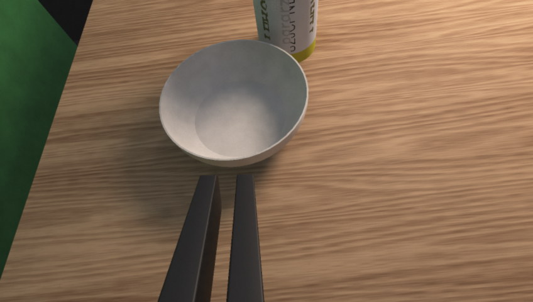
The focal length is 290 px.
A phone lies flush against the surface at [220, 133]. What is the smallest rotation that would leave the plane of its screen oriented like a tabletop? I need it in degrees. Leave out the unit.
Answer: 0
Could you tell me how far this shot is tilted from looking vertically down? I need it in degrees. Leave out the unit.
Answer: 28
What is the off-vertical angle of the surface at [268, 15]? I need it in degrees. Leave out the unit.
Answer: 0
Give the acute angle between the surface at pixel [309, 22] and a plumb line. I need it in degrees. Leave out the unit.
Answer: 0
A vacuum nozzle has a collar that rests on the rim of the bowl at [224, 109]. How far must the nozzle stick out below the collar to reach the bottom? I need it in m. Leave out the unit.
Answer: 0.035
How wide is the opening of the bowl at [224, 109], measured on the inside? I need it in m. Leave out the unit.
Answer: 0.127
